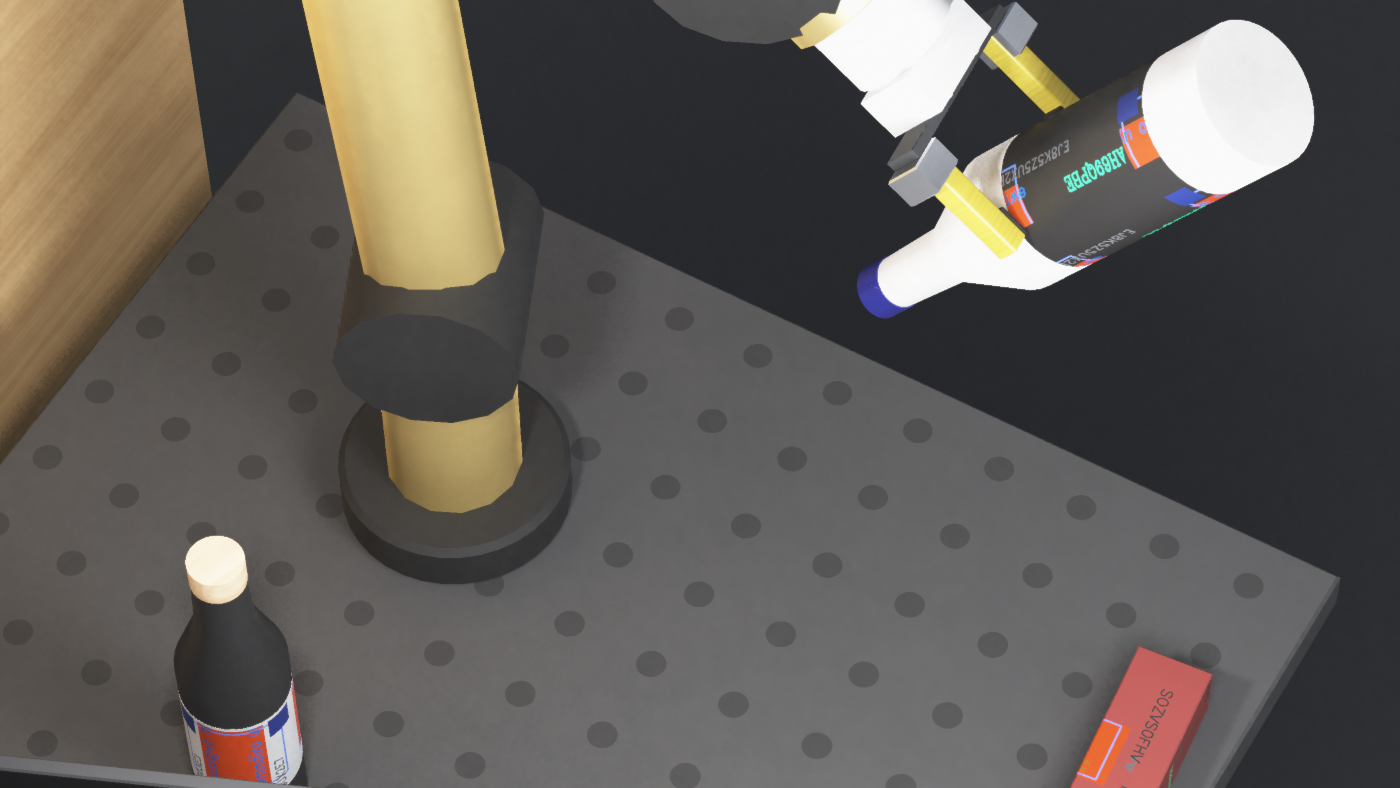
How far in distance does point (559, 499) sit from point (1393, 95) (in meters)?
1.360

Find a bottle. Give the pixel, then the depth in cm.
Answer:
(1117, 166), 242.4 cm

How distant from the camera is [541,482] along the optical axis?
2757mm

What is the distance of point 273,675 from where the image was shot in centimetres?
255.8

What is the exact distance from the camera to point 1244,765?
3.572m

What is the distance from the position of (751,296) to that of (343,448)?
1.075 metres

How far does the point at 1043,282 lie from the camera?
8.266 ft

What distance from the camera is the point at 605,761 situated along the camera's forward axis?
8.838 feet

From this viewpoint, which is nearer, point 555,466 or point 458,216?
point 458,216

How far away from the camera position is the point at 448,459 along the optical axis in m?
2.703

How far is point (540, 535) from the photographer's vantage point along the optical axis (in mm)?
2755

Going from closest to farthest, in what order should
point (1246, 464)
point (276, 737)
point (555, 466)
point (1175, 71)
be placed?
point (1175, 71) → point (276, 737) → point (555, 466) → point (1246, 464)

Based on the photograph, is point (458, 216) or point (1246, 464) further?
point (1246, 464)

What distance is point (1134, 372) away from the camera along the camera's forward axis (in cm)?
377.1

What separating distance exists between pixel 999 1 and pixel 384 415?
1380mm

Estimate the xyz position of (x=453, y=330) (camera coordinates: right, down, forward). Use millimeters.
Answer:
(-129, -33, 2573)

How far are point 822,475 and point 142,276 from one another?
525mm

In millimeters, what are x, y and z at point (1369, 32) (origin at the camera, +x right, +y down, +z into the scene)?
(538, -290, 3960)
